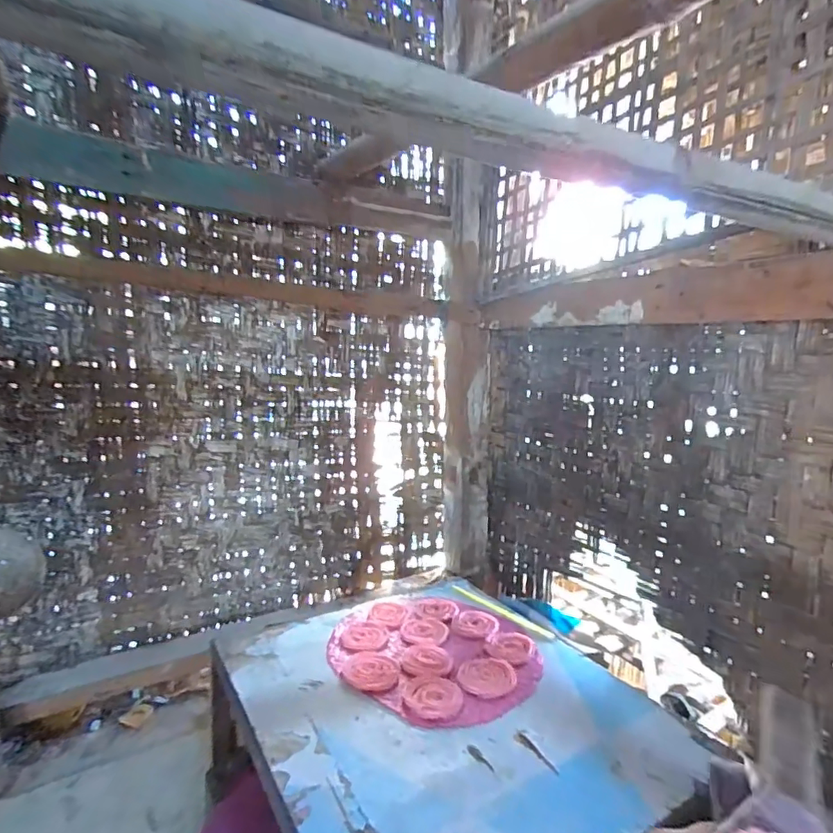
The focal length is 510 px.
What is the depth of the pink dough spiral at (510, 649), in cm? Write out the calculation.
Edges: (483, 649), (537, 649)
Actual size ≈ 9.1 cm
Size in the image = 537 − 483 = 54 px
Depth = focal length × actual size ÷ size in the image = 510 × 9.1 ÷ 54 = 85.9 cm
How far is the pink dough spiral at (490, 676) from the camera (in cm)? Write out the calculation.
Edges: (455, 678), (517, 678)
Actual size ≈ 9.6 cm
Size in the image = 517 − 455 = 62 px
Depth = focal length × actual size ÷ size in the image = 510 × 9.6 ÷ 62 = 79.0 cm
